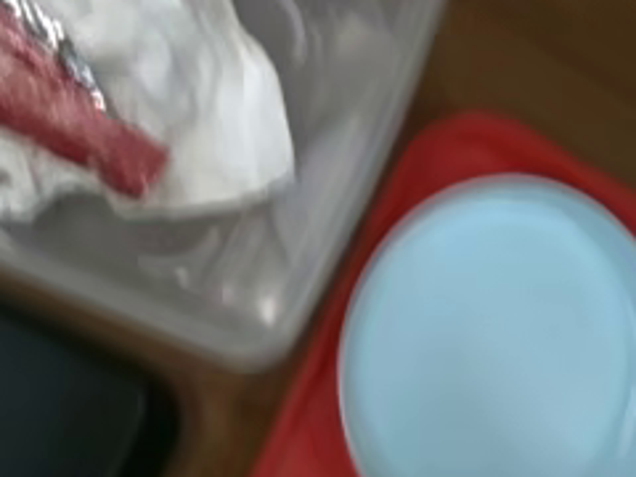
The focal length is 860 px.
Q: 0.9 meters — is the point at [340, 102] closer than that to the camera? Return a boolean.
A: true
Q: Where along the depth axis is the point at [133, 377], counting from the camera, in m?
A: approx. 0.385 meters
Q: Say the depth of the point at [417, 449]. I need it in m.
A: approx. 0.424 meters
Q: Which is farther away in this picture, the point at [422, 446] or the point at [184, 27]?
A: the point at [422, 446]
Q: The point at [446, 401] is how far from the camera, in m?
A: approx. 0.430 meters
Q: What's the distance from my viewpoint to the point at [576, 327], in m?
A: approx. 0.453 meters
Q: how far between the point at [576, 327] and the point at [184, 27]
I need it in m.
A: approx. 0.251 meters
